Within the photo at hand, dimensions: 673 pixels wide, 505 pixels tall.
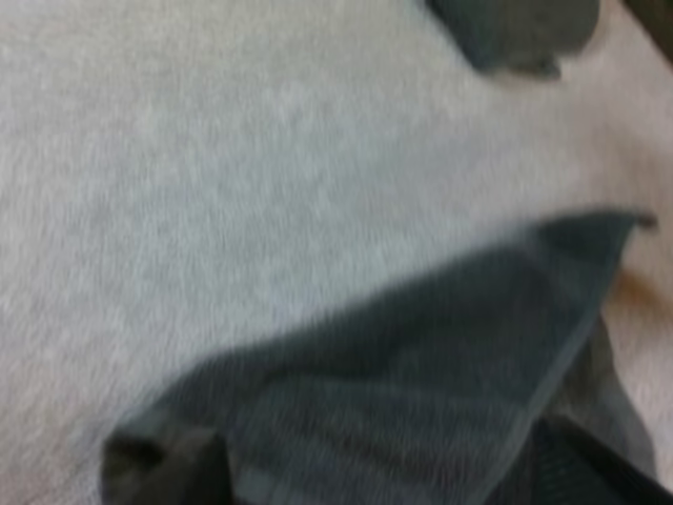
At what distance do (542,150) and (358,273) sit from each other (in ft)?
0.528

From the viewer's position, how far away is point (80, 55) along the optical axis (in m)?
0.284

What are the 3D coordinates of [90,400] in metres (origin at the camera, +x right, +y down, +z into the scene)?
(-0.103, 0.055, 0.257)

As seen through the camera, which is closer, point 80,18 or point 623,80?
point 80,18

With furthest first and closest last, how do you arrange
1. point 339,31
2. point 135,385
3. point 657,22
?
point 657,22 > point 339,31 > point 135,385

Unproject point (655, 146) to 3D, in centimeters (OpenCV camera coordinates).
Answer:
(22.4, -8.5, 47.1)

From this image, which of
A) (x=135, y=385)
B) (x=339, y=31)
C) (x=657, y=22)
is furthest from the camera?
(x=657, y=22)

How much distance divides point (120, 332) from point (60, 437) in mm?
46

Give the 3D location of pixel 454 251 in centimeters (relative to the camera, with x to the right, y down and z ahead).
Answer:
(5.8, -0.6, 35.2)

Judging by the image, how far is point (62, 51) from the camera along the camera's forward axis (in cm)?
27.8

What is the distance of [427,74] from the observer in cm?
38.3

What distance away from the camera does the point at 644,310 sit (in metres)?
0.393

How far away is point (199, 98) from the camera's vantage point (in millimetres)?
309

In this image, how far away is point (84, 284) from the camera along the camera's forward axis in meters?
0.270

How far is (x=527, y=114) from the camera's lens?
412mm

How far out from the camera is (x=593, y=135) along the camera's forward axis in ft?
1.441

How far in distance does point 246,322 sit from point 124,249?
0.203 ft

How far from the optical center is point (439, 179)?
36.3 cm

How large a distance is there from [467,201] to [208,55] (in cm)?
16.1

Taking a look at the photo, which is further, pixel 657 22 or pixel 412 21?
pixel 657 22

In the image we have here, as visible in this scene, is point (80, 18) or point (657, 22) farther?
point (657, 22)

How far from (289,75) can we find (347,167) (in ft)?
0.186

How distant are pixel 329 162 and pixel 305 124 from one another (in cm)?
2.3
